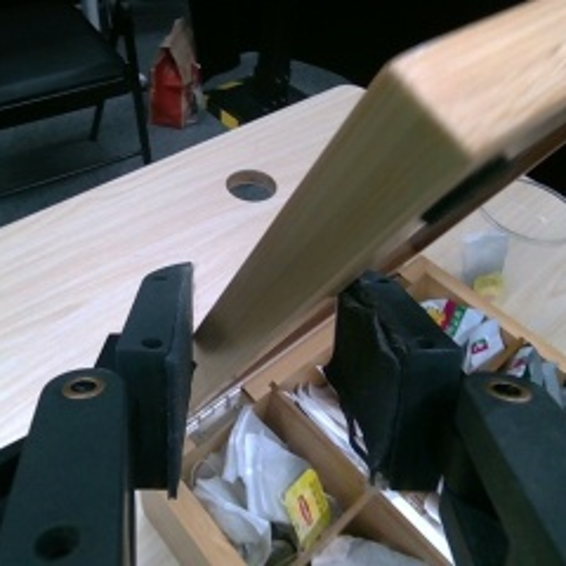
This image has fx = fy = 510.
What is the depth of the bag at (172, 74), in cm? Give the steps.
True span ≈ 14.4 cm
Edge pixels: (152, 74), (199, 74)
Span in the image = 199 - 152 = 47 px
Distance = focal length * true span / span in the image = 510 * 14.4 / 47 = 156.3 cm
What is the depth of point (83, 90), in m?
1.055
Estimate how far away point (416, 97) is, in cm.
5.0
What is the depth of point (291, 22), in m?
1.537
